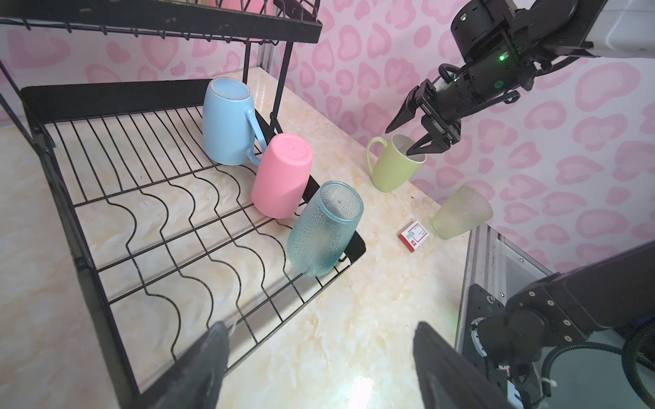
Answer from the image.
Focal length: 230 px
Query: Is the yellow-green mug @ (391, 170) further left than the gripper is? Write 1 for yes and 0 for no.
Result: 0
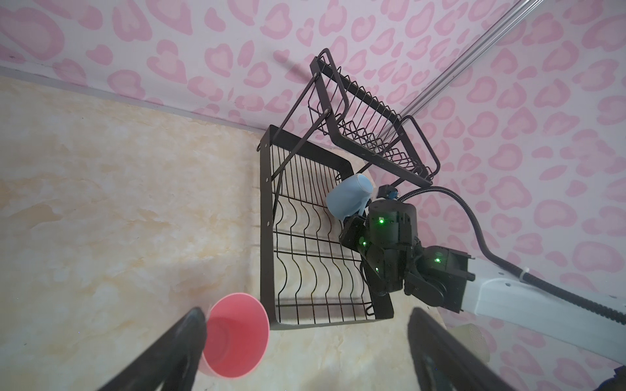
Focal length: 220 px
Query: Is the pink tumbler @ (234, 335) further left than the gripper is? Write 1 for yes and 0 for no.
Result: 1
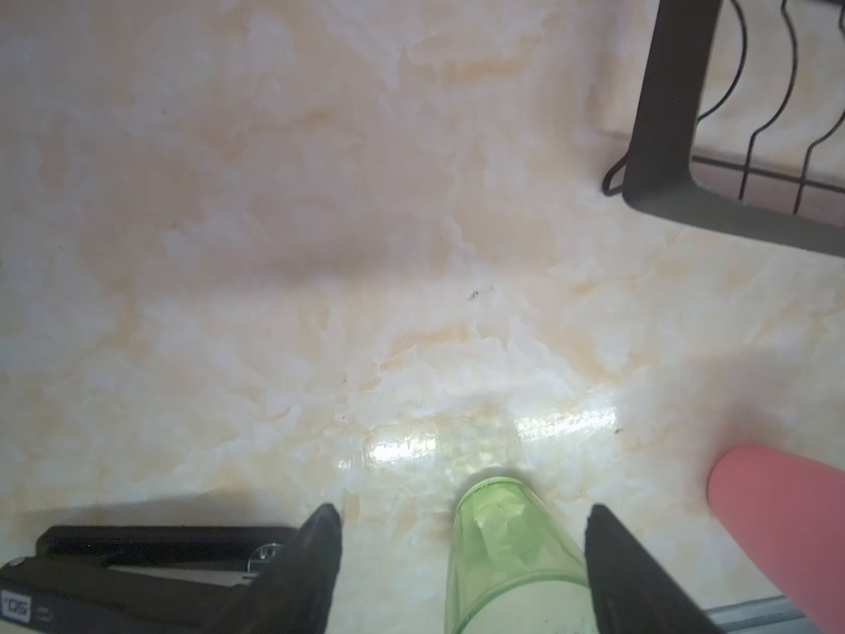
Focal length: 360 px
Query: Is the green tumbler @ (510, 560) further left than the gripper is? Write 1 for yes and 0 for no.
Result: 0
